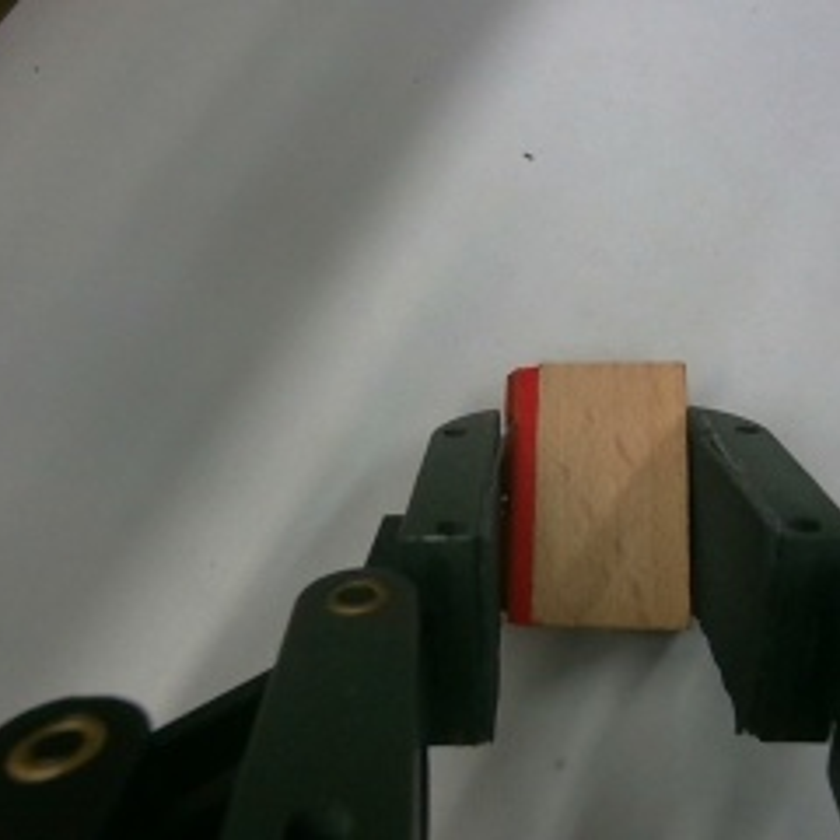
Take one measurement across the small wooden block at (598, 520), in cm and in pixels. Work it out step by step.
Actual size ≈ 3.0 cm
Edge pixels: (598, 365), (598, 628)
Size in the image = 628 − 365 = 263 px
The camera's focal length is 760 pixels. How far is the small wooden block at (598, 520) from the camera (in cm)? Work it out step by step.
Depth = focal length × actual size ÷ size in the image = 760 × 3.0 ÷ 263 = 8.7 cm
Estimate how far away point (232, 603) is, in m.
0.114
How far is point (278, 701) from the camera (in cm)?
5.5
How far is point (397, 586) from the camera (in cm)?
6.8
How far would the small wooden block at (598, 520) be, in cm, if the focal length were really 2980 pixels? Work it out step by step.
Depth = focal length × actual size ÷ size in the image = 2980 × 3.0 ÷ 263 = 34.0 cm
